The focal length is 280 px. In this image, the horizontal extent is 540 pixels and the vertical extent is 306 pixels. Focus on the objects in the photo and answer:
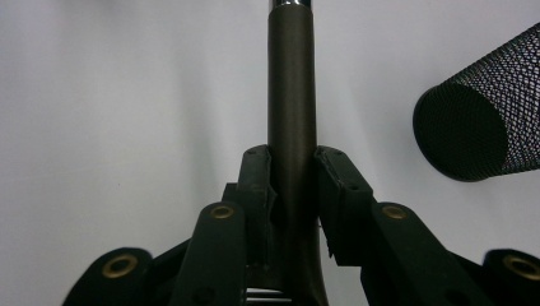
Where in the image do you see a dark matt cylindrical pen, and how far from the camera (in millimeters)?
(292, 96), 84 millimeters

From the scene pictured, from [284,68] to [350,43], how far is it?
0.170 m

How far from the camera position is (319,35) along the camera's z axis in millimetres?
227

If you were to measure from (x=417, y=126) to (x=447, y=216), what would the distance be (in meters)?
0.071

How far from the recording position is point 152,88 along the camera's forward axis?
192mm

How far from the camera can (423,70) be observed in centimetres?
23.5

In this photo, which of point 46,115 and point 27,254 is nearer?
point 27,254

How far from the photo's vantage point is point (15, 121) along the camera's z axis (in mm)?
172

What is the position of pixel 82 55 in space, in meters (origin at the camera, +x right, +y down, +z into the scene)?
(-0.129, -0.067, 0.190)

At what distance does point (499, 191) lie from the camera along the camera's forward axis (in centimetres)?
21.7

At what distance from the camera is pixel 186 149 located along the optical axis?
0.185 metres

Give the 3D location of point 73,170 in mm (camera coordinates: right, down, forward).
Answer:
(-122, 11, 171)

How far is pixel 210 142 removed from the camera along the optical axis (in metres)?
0.189

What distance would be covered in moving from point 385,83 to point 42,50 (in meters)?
0.252

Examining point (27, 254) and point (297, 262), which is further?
point (27, 254)

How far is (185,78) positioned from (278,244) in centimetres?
15.4

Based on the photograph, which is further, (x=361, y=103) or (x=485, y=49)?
(x=485, y=49)

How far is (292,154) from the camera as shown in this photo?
3.35 inches
